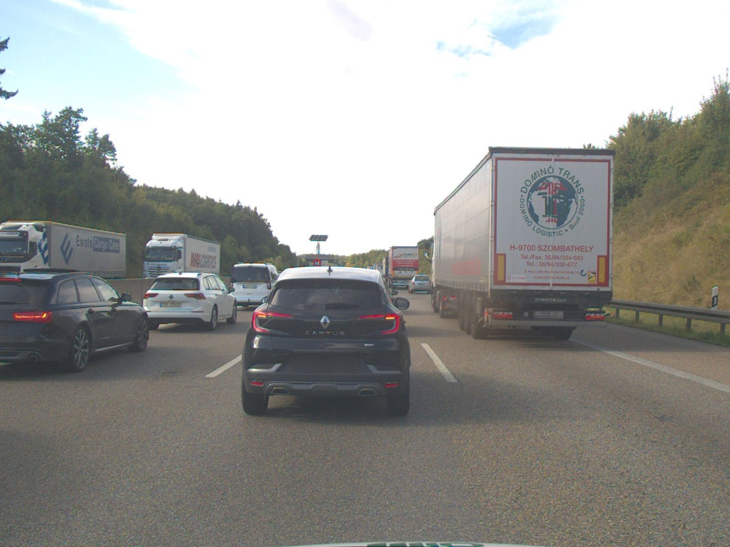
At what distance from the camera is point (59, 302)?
1045cm

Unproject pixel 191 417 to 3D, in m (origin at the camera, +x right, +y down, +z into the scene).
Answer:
(-1.80, 1.43, 7.73)

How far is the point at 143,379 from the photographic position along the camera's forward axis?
10500mm

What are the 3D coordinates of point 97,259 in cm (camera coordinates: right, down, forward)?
(-1843, -96, 5134)

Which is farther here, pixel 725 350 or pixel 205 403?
pixel 725 350

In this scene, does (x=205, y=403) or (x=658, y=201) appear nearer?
(x=205, y=403)

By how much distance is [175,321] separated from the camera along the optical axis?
60.4ft

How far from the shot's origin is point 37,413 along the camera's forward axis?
800 centimetres

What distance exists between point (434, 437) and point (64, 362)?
20.9 ft

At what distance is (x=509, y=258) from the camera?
1477cm

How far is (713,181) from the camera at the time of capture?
4439 centimetres

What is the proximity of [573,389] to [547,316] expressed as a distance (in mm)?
5368

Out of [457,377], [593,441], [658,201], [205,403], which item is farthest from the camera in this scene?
[658,201]

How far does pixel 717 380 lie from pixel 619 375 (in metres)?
1.39

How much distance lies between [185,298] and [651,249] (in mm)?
30468

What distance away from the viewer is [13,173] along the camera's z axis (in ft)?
252

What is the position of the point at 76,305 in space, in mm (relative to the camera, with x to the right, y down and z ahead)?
(-4200, 437, 10856)

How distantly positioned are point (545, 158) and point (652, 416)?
7816mm

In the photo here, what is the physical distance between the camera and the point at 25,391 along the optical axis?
31.9ft

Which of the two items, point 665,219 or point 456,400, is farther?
point 665,219

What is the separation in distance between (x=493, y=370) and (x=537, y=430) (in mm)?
4589

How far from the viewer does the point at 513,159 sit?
581 inches

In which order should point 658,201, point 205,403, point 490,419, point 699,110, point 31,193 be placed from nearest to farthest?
point 490,419 < point 205,403 < point 658,201 < point 699,110 < point 31,193
